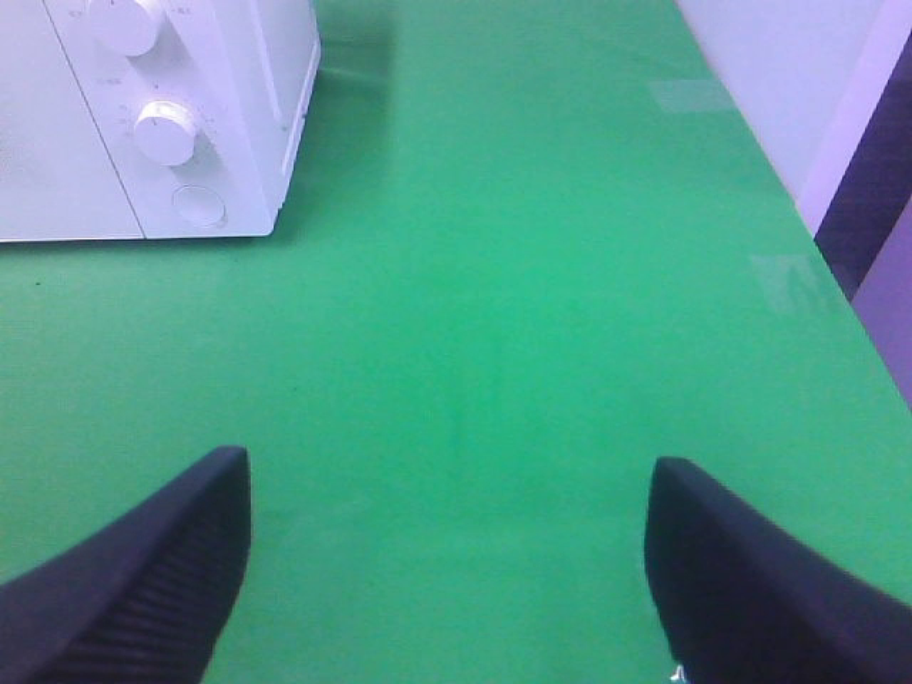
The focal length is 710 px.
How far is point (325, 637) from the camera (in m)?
0.34
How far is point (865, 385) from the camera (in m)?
0.43
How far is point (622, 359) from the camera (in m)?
0.45
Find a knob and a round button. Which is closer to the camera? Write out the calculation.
Knob: at (124, 27), depth ≈ 38.4 cm
Round button: at (201, 207), depth ≈ 49.1 cm
Depths: 38.4 < 49.1
Closer: knob
